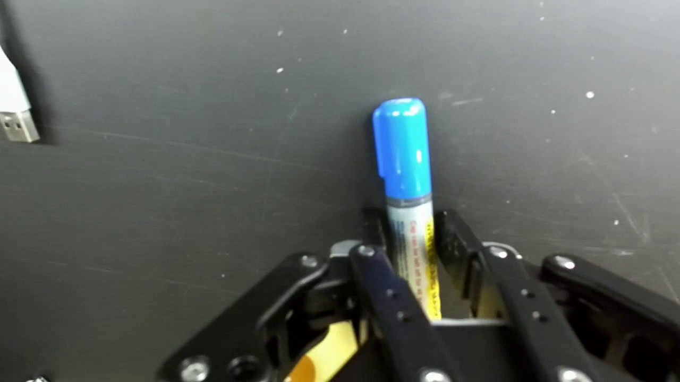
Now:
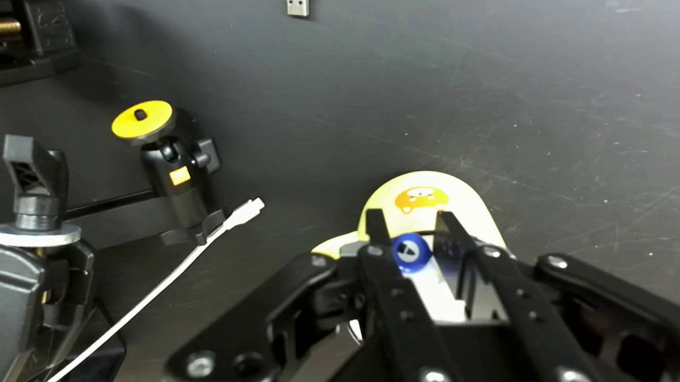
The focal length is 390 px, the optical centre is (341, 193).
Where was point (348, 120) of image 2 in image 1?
[139, 265]
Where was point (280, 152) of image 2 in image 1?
[56, 314]
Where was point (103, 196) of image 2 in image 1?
out of view
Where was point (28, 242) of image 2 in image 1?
out of view
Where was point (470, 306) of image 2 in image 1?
moved
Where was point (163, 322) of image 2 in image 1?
out of view
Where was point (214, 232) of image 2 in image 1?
out of view
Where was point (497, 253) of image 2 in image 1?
on the gripper
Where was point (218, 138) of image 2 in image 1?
out of view
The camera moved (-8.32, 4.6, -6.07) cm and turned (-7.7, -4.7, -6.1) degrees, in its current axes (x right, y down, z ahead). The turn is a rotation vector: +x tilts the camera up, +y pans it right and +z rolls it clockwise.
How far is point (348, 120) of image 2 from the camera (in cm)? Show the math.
Match in image 1: (139, 265)
Lens distortion: small
Corrected for the turn = (139, 265) rotated by (7.7, 4.7, 6.1) degrees = (177, 191)
Shift in x = 177 − 348 = -171 px
Pixels from centre = 177 − 341 = -164 px
Depth = (focal length × move right − pixels from centre × move ahead) ÷ shift = (390 × (-8.32) − (-164) × (-6.07)) ÷ (-171) = (-3244.8 − 995.48) ÷ (-171) = -4240.28 ÷ (-171) = 24.8 cm
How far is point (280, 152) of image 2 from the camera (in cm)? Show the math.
Match in image 1: (56, 314)
Lens distortion: small
Corrected for the turn = (56, 314) rotated by (7.7, 4.7, 6.1) degrees = (101, 227)
Shift in x = 101 − 280 = -179 px
Pixels from centre = 101 − 341 = -240 px
Depth = (focal length × move right − pixels from centre × move ahead) ÷ shift = (390 × (-8.32) − (-240) × (-6.07)) ÷ (-179) = (-3244.8 − 1456.8) ÷ (-179) = -4701.6 ÷ (-179) = 26.3 cm
